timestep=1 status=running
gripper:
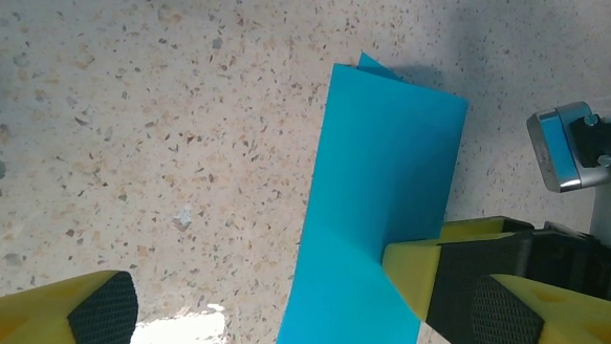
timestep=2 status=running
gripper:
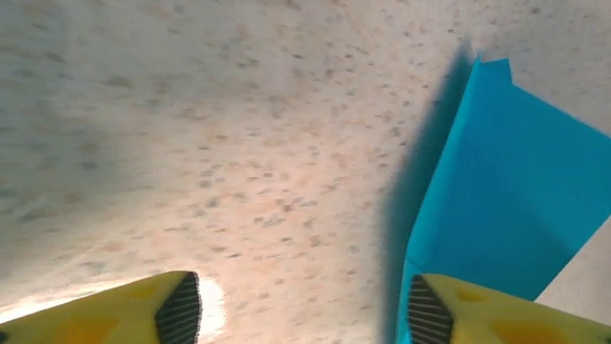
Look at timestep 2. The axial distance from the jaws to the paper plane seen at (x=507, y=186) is 80 mm.
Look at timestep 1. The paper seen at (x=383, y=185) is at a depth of 217 mm.
